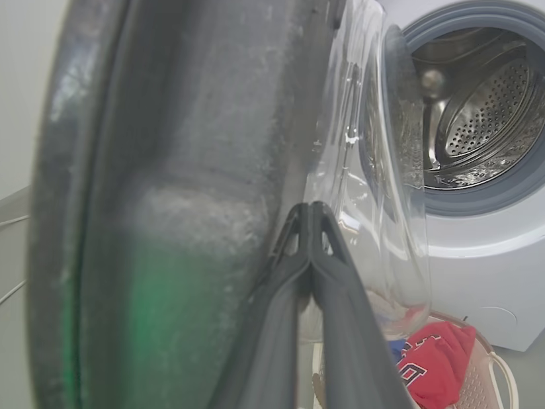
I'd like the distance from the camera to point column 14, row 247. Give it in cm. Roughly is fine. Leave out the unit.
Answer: 89
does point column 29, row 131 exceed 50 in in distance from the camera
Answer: No.
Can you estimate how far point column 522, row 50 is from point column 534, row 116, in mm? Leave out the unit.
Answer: 107
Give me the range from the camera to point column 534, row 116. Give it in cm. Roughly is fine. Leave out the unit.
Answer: 45
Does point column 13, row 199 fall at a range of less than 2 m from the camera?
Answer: Yes.
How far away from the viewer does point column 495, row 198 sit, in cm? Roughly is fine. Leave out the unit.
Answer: 51
